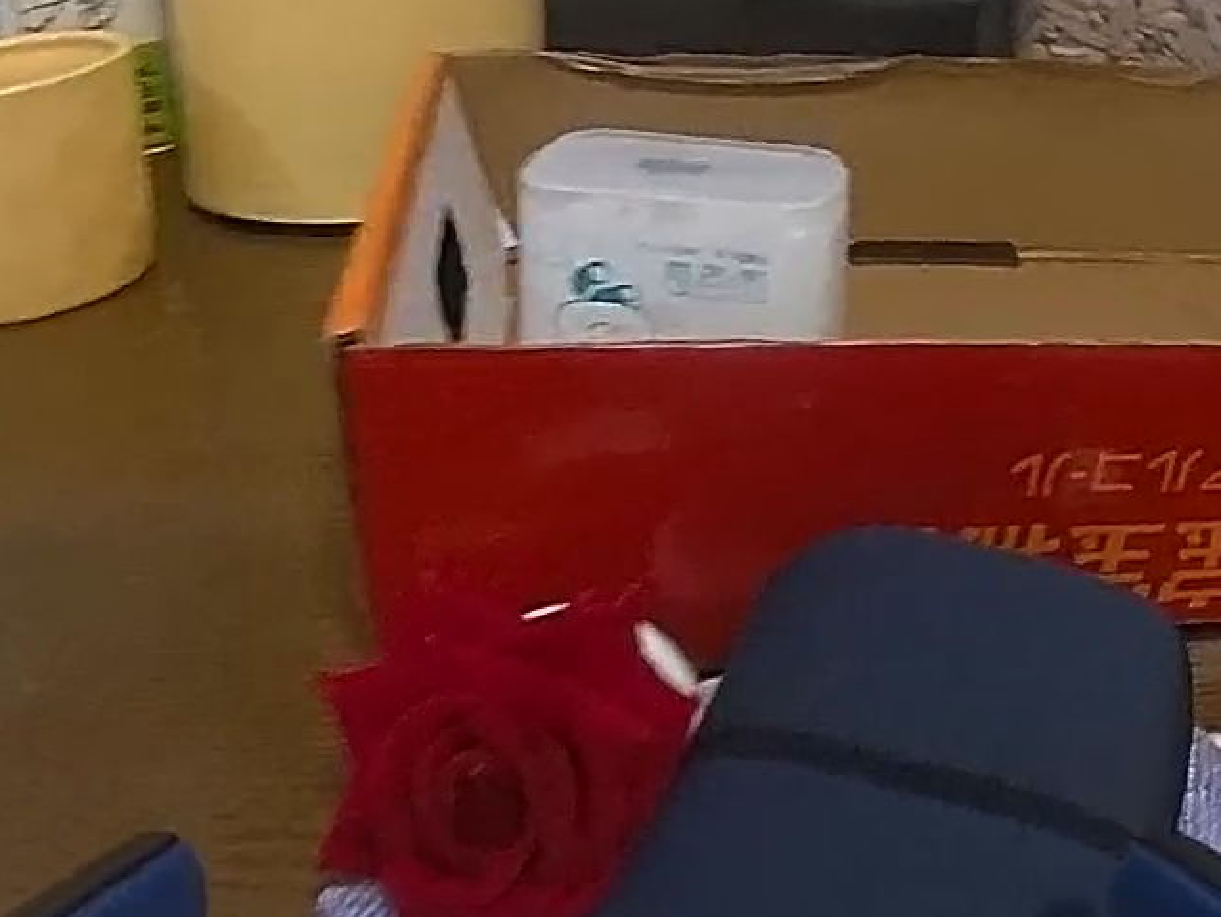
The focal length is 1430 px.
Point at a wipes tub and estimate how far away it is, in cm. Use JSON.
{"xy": [682, 238], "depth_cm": 26.8}
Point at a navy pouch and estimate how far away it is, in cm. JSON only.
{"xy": [864, 898], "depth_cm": 16.6}
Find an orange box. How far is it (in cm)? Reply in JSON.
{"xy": [1055, 439], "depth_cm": 24.6}
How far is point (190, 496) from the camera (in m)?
0.331
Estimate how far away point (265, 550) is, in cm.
31.1
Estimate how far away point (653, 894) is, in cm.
16.7
